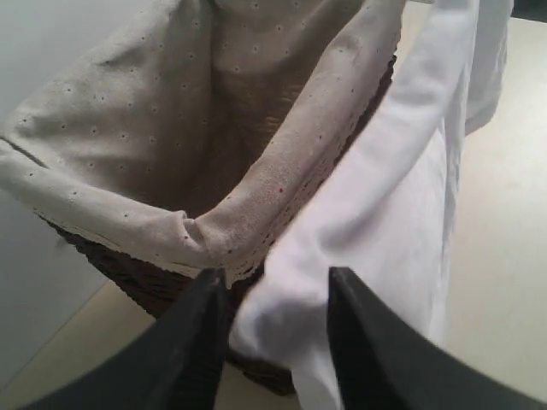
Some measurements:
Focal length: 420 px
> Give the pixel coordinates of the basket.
(x=128, y=273)
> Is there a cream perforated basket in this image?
no
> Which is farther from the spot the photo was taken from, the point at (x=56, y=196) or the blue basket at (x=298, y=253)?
I don't see a blue basket.
